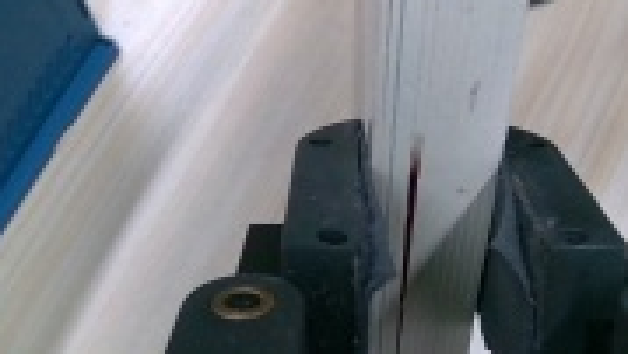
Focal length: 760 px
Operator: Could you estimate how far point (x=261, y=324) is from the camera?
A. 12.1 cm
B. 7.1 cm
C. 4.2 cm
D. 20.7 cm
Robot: B
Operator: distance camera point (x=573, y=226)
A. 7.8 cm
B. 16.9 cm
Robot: A
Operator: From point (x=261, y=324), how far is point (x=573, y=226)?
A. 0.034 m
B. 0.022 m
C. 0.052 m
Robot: A
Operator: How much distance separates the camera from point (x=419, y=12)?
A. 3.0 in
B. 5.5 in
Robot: A
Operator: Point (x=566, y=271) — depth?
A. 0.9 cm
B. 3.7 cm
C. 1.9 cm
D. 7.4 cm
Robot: D
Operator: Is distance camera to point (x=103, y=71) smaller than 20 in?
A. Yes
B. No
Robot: A
